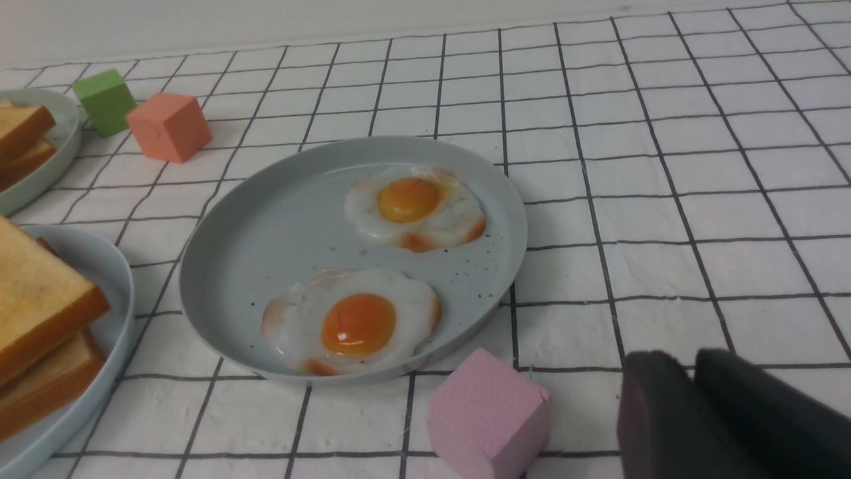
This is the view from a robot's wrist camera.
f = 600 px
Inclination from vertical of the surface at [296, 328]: 85 degrees
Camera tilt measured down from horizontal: 42 degrees
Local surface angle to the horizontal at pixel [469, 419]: 4 degrees
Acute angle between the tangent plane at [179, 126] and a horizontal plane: 89 degrees
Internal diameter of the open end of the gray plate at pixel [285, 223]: 0.179m
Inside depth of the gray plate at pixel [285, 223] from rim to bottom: 0.016m
